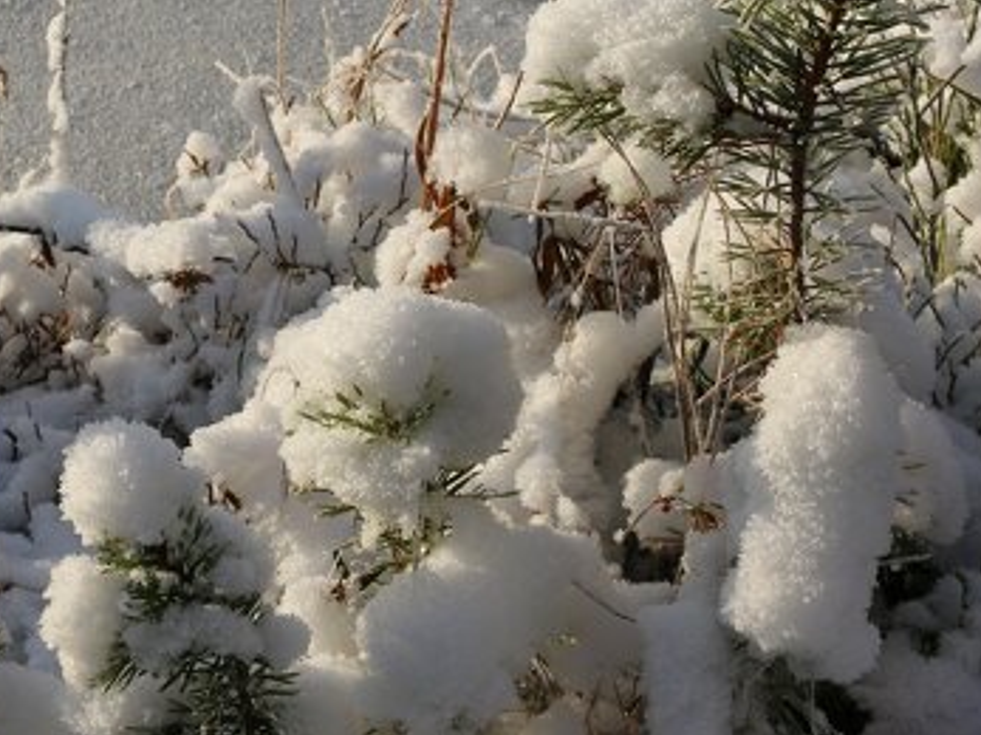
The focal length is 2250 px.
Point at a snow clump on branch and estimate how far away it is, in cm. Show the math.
Pixel: (631, 43)
Edge pixels: (530, 29), (716, 55)
Apparent span = √((716 − 530)² + (55 − 29)²) = 188 px
Physical span ≈ 8.4 cm
Depth = focal length × physical span / apparent span = 2250 × 8.4 / 188 = 100.5 cm
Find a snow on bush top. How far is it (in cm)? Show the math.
Pixel: (818, 504)
Edge pixels: (801, 668), (835, 329)
Apparent span = √((835 − 801)² + (668 − 329)²) = 341 px
Physical span ≈ 15.3 cm
Depth = focal length × physical span / apparent span = 2250 × 15.3 / 341 = 101.0 cm
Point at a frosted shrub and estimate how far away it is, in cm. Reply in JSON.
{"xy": [354, 657], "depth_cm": 109.0}
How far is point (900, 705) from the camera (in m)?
1.23
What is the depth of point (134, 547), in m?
0.97
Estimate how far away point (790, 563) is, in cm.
99.6
